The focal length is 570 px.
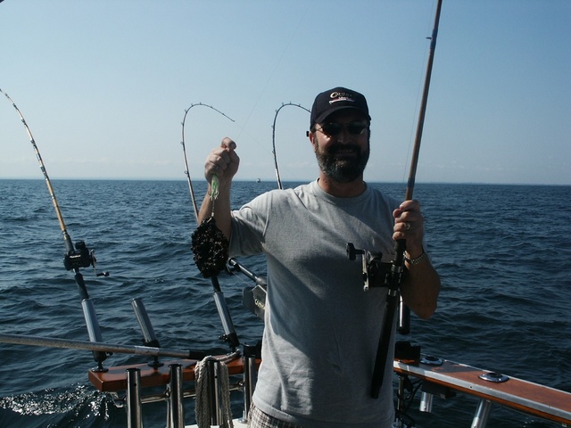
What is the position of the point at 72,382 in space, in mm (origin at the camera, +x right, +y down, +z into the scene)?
(-2407, 1902, 6480)

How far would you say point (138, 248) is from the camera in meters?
17.0

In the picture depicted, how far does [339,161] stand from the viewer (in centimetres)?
217

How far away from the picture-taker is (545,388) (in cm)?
299

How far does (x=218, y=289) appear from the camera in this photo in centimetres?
387

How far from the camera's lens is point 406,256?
7.23 ft

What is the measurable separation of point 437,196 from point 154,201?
118 ft

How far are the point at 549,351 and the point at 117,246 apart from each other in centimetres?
1262

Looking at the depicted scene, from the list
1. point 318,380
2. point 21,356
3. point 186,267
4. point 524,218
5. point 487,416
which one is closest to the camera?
point 318,380

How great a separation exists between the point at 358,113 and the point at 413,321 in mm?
7565

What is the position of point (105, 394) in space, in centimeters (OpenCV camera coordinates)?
(-190, 191, 606)

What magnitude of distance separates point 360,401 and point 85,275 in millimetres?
11369

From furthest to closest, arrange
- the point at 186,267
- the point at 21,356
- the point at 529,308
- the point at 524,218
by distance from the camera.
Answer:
the point at 524,218, the point at 186,267, the point at 529,308, the point at 21,356

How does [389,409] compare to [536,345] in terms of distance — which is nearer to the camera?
[389,409]

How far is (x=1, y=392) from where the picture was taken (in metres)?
6.19

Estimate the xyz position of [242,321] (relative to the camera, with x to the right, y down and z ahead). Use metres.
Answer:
(-0.70, 1.73, 9.21)

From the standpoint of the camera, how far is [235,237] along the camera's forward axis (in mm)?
2232

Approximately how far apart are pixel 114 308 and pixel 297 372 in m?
8.37

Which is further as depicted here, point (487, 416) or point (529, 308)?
point (529, 308)

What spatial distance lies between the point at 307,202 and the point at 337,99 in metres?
0.42

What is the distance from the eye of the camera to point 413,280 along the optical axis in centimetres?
220

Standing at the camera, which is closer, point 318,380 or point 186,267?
point 318,380

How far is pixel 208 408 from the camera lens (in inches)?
123
